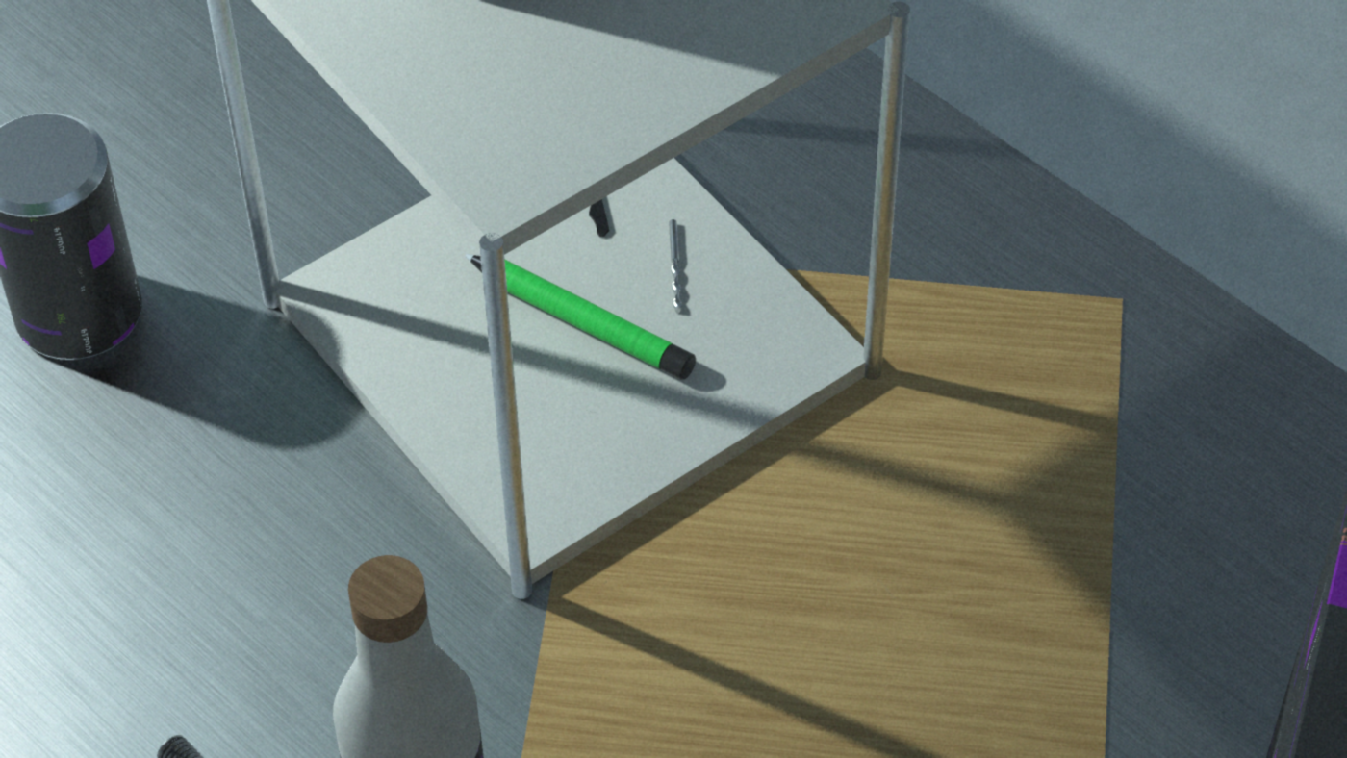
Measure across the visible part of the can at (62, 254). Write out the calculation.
Real size ≈ 13.2 cm
Edges: (29, 114), (87, 357)
Size in pixels = sqrt((87 - 29)^2 + (357 - 114)^2) = 250 px
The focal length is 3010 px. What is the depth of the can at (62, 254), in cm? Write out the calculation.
Depth = focal length * real size / size in pixels = 3010 * 13.2 / 250 = 158.9 cm
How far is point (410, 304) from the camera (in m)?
1.540
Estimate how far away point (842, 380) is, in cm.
151.4
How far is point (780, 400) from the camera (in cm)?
150.2
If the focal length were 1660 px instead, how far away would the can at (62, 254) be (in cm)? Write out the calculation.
Depth = focal length * real size / size in pixels = 1660 * 13.2 / 250 = 87.6 cm
